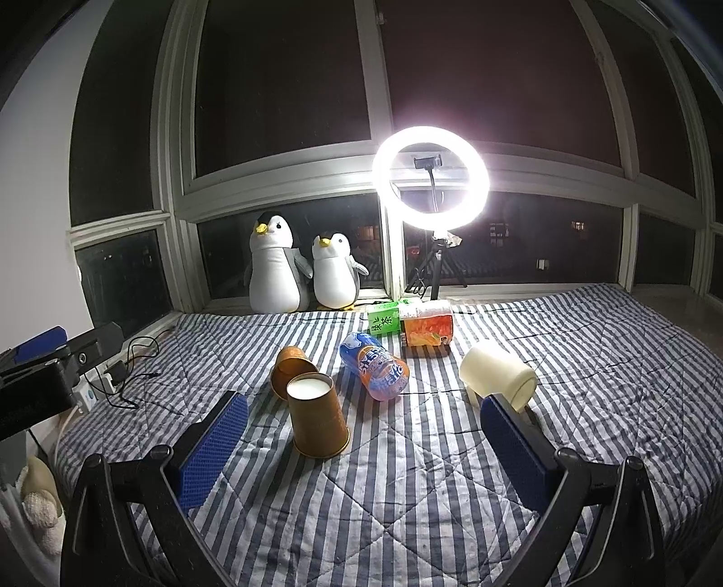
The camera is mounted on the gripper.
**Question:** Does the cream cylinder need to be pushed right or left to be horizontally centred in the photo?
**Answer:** left

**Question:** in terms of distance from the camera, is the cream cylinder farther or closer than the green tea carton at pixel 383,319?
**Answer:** closer

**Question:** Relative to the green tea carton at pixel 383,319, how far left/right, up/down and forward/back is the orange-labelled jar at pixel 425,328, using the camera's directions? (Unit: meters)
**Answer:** right: 0.071 m, then down: 0.014 m, then back: 0.085 m

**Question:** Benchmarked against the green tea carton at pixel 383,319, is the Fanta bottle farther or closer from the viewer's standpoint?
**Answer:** closer

